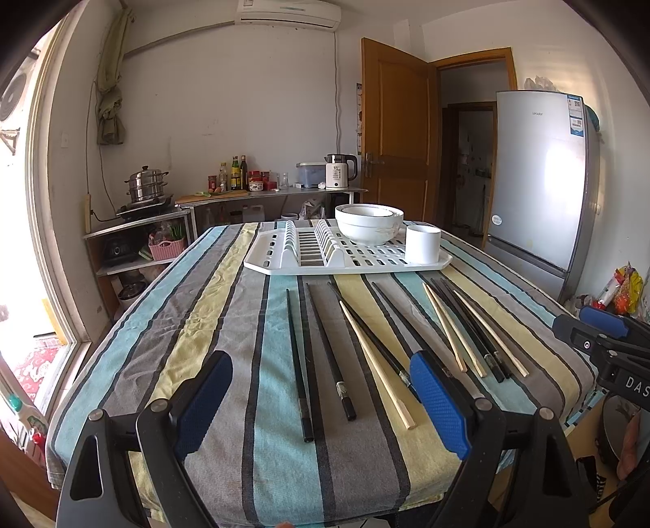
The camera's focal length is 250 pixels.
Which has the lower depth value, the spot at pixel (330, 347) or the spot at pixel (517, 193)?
the spot at pixel (330, 347)
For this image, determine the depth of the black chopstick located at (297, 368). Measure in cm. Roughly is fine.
22 cm
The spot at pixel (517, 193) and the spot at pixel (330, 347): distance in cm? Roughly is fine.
114 cm
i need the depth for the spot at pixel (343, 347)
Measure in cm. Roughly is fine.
25 cm
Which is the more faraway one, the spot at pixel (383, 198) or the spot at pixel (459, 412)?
the spot at pixel (383, 198)
